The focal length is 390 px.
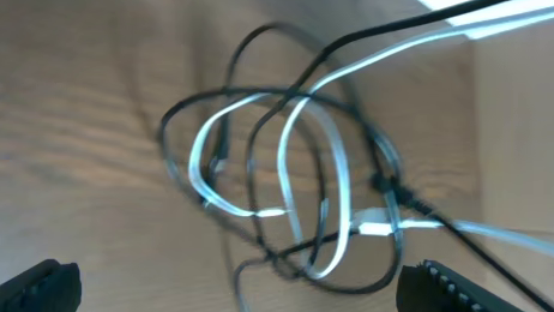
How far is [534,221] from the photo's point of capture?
80.0 cm

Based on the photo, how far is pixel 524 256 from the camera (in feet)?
2.648

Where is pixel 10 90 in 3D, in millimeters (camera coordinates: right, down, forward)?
(-179, -44, 244)

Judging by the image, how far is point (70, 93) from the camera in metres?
0.272

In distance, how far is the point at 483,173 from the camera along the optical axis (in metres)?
0.867

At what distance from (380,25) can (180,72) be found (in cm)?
37.5

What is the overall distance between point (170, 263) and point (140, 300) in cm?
3.7

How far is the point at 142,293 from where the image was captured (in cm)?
30.4

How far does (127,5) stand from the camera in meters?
0.310

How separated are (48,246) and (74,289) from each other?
0.630 ft

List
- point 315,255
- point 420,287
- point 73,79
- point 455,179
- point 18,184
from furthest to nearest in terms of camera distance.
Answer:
point 455,179 > point 315,255 > point 73,79 > point 18,184 > point 420,287

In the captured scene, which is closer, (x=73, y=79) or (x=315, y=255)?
(x=73, y=79)

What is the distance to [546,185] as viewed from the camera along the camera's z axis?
2.593 feet

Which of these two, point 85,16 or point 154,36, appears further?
point 154,36

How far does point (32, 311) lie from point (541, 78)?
940 millimetres

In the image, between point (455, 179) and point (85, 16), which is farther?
point (455, 179)

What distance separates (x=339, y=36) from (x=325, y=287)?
320mm

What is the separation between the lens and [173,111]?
335 millimetres

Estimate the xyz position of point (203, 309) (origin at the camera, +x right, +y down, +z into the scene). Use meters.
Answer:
(-0.066, 0.136, 0.345)

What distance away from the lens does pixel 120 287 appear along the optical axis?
291mm

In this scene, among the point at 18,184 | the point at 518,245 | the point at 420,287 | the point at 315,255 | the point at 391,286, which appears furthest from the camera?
the point at 518,245

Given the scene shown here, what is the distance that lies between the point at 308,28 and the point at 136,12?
0.230 metres

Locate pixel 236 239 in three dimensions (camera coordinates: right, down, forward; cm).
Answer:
(-4.0, 8.0, 37.7)
